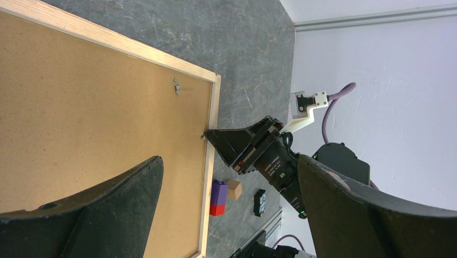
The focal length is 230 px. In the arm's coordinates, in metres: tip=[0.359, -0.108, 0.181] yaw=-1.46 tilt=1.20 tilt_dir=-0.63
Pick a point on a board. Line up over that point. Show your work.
Board: pixel (96, 115)
Spot straight below the gripper: (85, 139)
Error right in the image ≈ 0.012 m
Error up in the image ≈ 0.023 m
Image right, in the arm's axes = (cos(yaw), sin(yaw)) = (cos(-1.46), sin(-1.46)) = (0.111, -0.994)
Image up, in the arm's axes = (-sin(yaw), cos(yaw)) = (0.994, 0.111)
Move = error right × image right + error up × image up = 0.012 × (0.111, -0.994) + 0.023 × (0.994, 0.111) = (0.024, -0.009) m
New position = tip + move = (0.359, -0.108) + (0.024, -0.009) = (0.383, -0.117) m
Length of the move = √(0.024² + (-0.009)²) = 0.026 m
Lined up before moving (within 0.02 m)? 0.026 ≥ 0.02, so no
